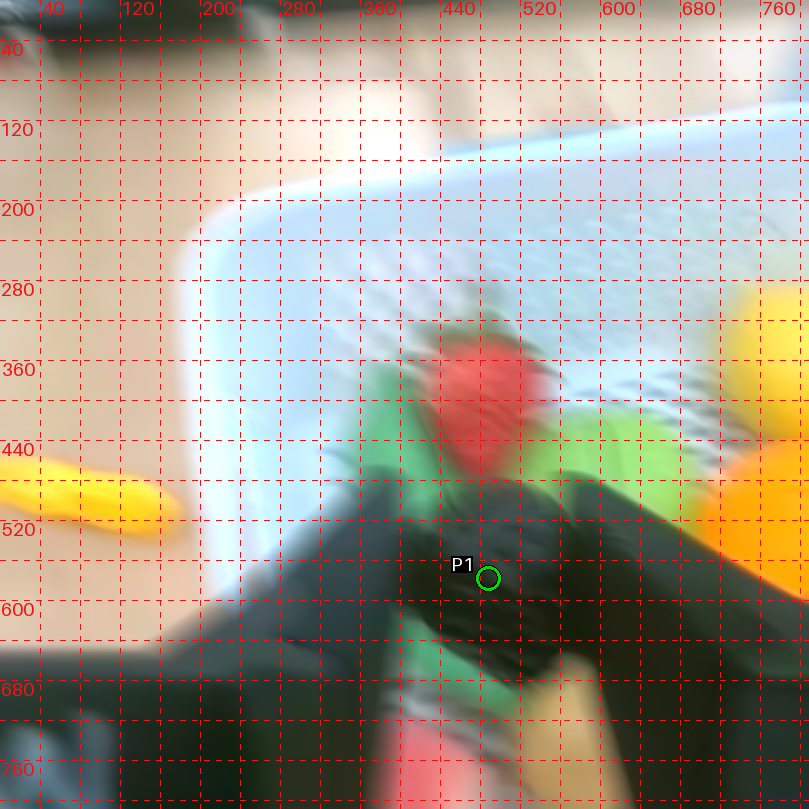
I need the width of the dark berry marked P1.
2.0 cm

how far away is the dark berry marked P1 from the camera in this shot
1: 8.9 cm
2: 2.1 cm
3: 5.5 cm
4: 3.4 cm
1

